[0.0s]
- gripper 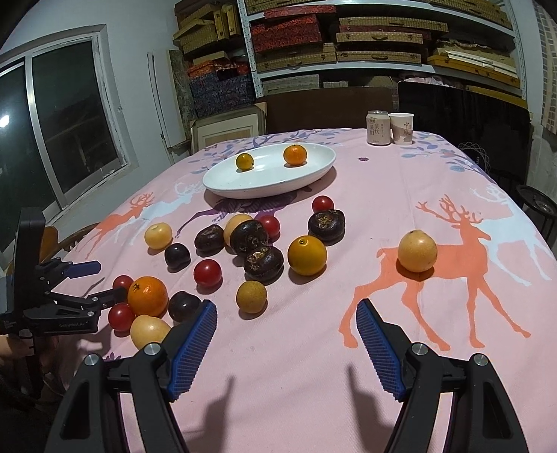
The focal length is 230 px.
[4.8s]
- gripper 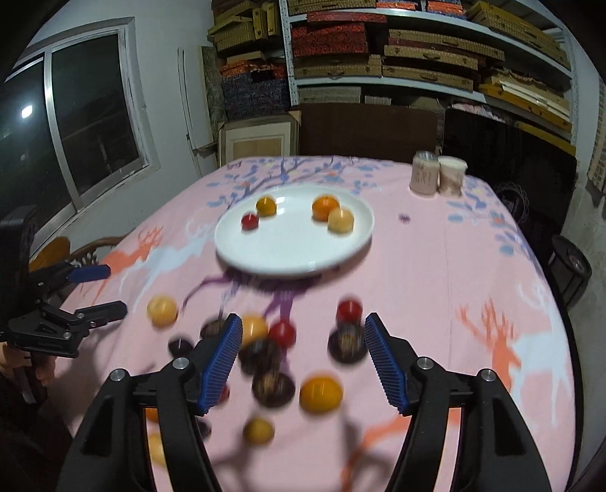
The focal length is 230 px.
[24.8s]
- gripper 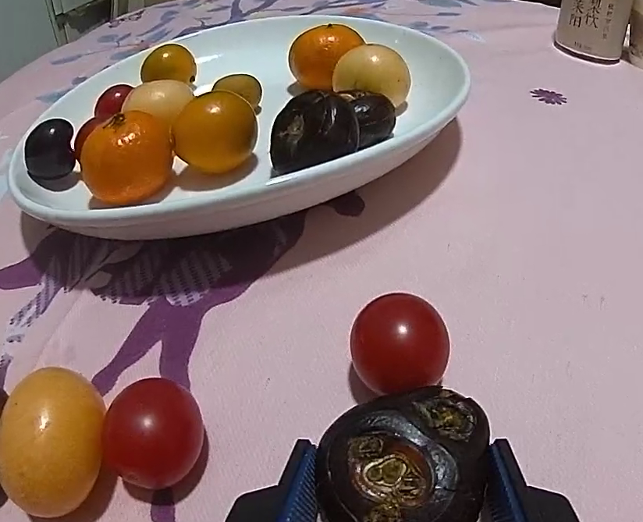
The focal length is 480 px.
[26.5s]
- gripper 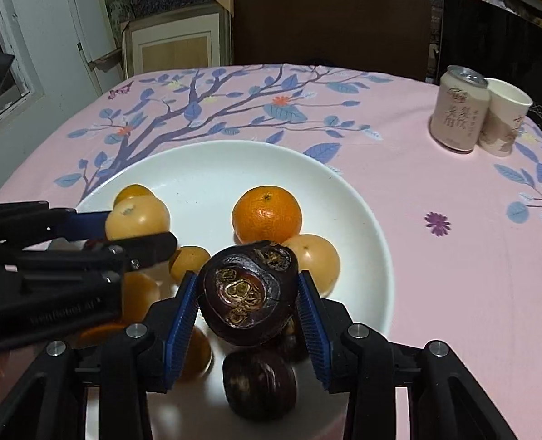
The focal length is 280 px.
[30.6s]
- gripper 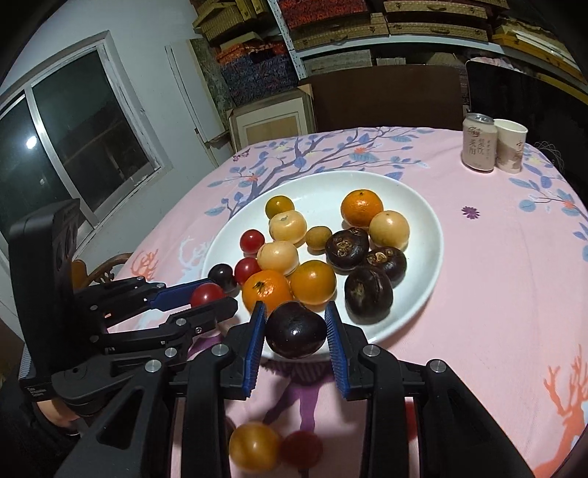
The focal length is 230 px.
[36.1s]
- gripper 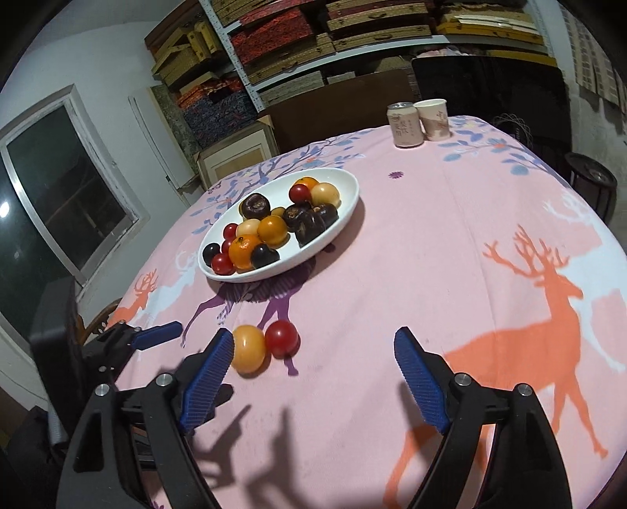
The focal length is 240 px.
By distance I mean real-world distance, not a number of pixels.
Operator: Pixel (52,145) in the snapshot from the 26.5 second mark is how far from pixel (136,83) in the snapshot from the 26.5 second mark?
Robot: 226 mm
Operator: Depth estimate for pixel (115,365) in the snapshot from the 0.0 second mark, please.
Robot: 60 mm
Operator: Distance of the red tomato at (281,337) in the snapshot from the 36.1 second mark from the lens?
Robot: 197 mm
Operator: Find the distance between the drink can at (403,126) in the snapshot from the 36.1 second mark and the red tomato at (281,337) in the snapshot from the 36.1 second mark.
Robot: 442 mm
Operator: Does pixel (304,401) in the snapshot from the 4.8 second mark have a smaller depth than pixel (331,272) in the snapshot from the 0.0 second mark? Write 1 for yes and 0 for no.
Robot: 1
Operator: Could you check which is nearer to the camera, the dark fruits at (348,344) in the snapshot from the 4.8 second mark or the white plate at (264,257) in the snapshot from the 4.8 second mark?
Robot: the dark fruits
